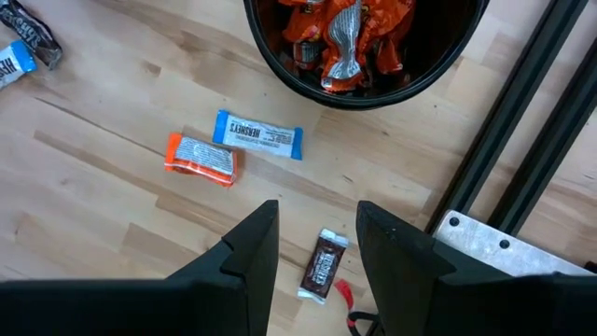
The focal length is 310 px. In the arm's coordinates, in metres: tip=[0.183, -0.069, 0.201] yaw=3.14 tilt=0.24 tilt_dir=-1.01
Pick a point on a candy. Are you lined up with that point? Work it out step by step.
Candy: pixel (243, 133)
Going straight down, the gripper lands at: (334, 153)
Error right in the picture ≈ -0.090 m
Error up in the picture ≈ 0.021 m
Picture right, in the arm's axes = (cos(yaw), sin(yaw)) = (cos(3.14), sin(3.14)) = (-1.000, 0.002)
Picture up, in the arm's axes = (-sin(yaw), cos(yaw)) = (-0.002, -1.000)
Move = error right * picture right + error up * picture up = -0.090 * (-1.000, 0.002) + 0.021 * (-0.002, -1.000) = (0.090, -0.021) m
Goal = tip + move = (0.183, -0.069) + (0.090, -0.021) = (0.273, -0.090) m
Length of the move = sqrt(0.090^2 + (-0.021)^2) = 0.092 m
Lined up (within 0.02 m)? 0.092 >= 0.02, so no
